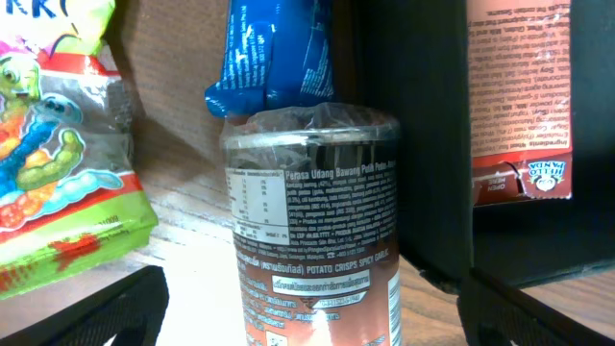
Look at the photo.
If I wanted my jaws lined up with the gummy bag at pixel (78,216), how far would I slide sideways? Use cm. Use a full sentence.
The left-right offset of the gummy bag at pixel (78,216) with respect to the end effector is 7.7 cm left.
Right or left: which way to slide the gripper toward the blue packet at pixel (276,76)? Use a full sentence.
The blue packet at pixel (276,76) lies to the gripper's left.
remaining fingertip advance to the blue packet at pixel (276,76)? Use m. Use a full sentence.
Only counting the approach direction, the blue packet at pixel (276,76) is forward of the fingertip plane by 0.063 m.
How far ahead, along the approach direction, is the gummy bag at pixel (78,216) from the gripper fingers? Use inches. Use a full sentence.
Only counting the approach direction, the gummy bag at pixel (78,216) is forward of the fingertip plane by 0.6 in.
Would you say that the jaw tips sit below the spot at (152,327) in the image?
No.
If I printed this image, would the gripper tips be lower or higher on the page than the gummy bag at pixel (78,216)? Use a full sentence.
In the image, the gripper tips appear lower than the gummy bag at pixel (78,216).
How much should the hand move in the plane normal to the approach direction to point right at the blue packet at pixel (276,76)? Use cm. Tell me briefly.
You'd move 1.3 cm left and 5.1 cm up.
